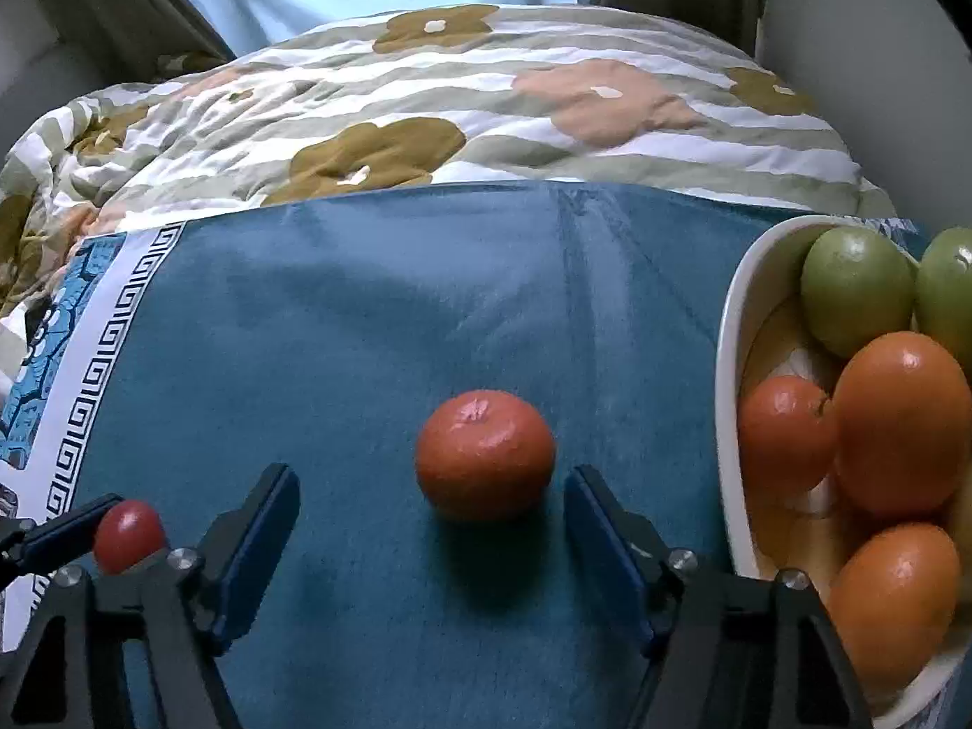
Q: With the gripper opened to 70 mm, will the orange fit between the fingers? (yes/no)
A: Yes.
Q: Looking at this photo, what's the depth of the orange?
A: The estimated depth of the orange from the camera is 101 mm.
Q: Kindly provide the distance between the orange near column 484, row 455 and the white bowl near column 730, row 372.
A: From the orange to the white bowl it is 70 mm.
